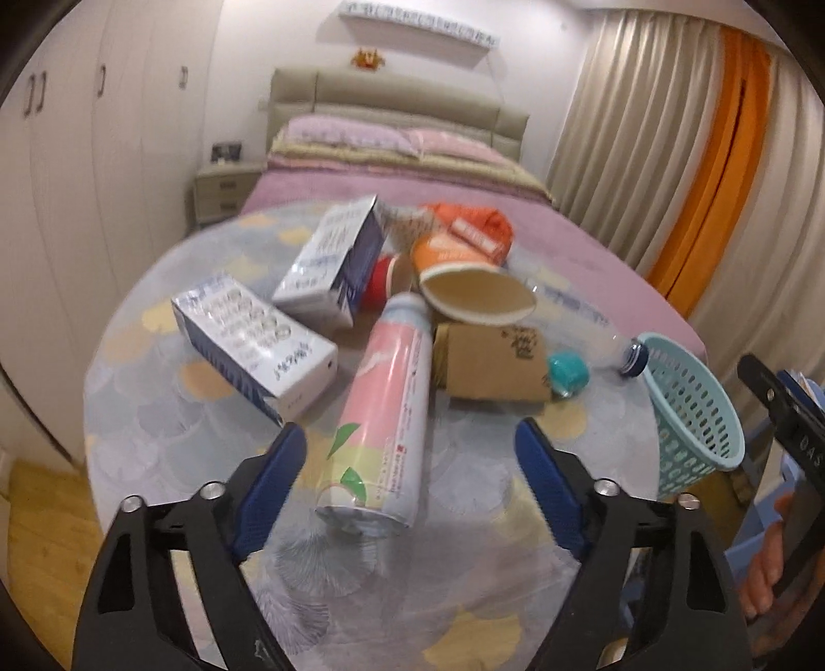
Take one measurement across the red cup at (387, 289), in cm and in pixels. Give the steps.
Real size ≈ 5.5 cm
Opposite edges: (379, 310), (402, 254)
Apparent size = √((402 - 379)² + (310 - 254)²) = 61 px
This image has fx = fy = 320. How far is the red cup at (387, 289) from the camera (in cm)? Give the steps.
Depth = focal length × real size / apparent size = 320 × 5.5 / 61 = 28.9 cm
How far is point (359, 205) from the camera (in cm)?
28.5
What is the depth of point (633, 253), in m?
1.700
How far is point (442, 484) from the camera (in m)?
0.186
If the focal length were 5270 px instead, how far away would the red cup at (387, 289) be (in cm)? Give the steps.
Depth = focal length × real size / apparent size = 5270 × 5.5 / 61 = 475.2 cm
